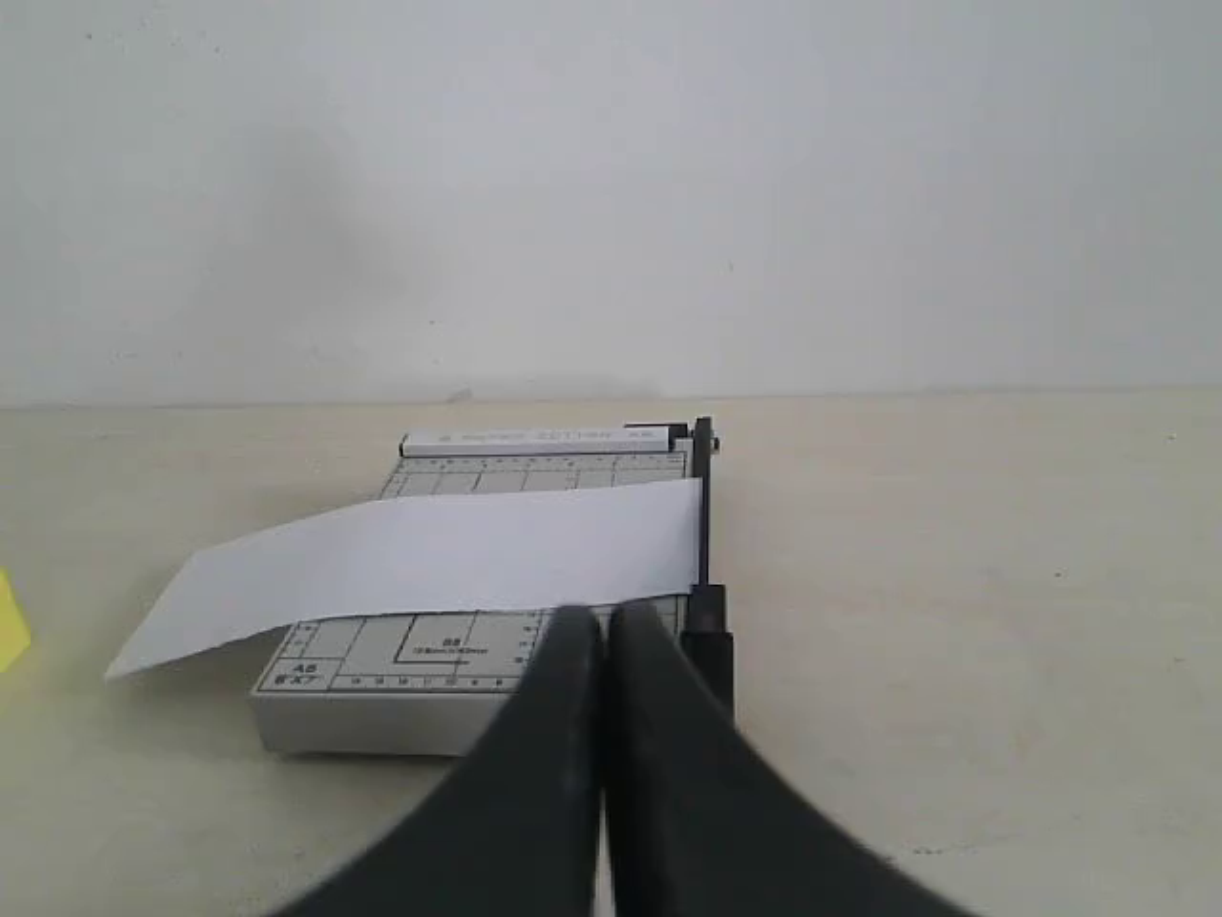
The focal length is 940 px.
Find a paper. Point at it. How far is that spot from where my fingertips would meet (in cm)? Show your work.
Where the fingertips would meet: at (604, 666), depth ≈ 12.0 cm
Paper: at (499, 553), depth ≈ 46.6 cm
Forward = object depth - fingertip depth = 46.6 - 12.0 = 34.6 cm
Right of the fingertips ≈ -5.4 cm
Down from the fingertips ≈ 3.6 cm
Straight-line distance = √(forward² + right² + down²) = √(34.6² + (-5.4)² + 3.6²) = 35.2 cm
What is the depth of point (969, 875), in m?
0.328
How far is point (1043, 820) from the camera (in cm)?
34.7
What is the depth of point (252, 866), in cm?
35.6
